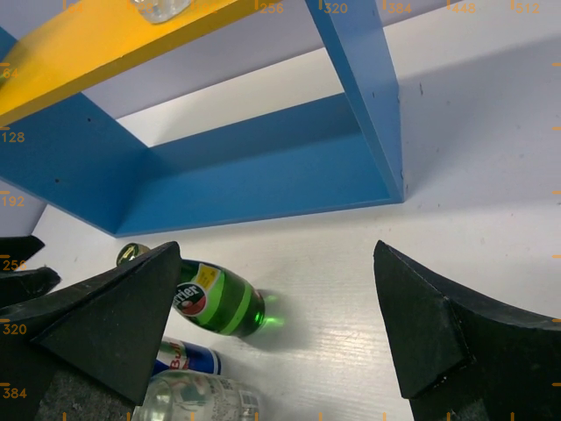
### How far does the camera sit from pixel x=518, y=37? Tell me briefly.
The range from the camera to pixel x=518, y=37 is 439 mm.

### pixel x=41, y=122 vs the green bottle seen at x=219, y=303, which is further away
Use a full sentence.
Given pixel x=41, y=122 and the green bottle seen at x=219, y=303, the farther one from the lens is pixel x=41, y=122.

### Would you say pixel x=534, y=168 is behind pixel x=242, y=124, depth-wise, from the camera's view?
No.

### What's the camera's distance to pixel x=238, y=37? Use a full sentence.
From the look of it, pixel x=238, y=37 is 629 mm from the camera.

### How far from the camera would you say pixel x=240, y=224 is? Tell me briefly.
Pixel x=240, y=224 is at a depth of 501 mm.

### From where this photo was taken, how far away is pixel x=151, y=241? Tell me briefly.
Along the camera's viewing axis, pixel x=151, y=241 is 577 mm out.

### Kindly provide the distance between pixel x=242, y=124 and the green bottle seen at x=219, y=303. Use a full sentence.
distance from pixel x=242, y=124 to the green bottle seen at x=219, y=303 is roughly 354 mm

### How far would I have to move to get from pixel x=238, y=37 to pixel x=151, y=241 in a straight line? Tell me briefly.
The estimated distance from pixel x=151, y=241 to pixel x=238, y=37 is 398 mm.

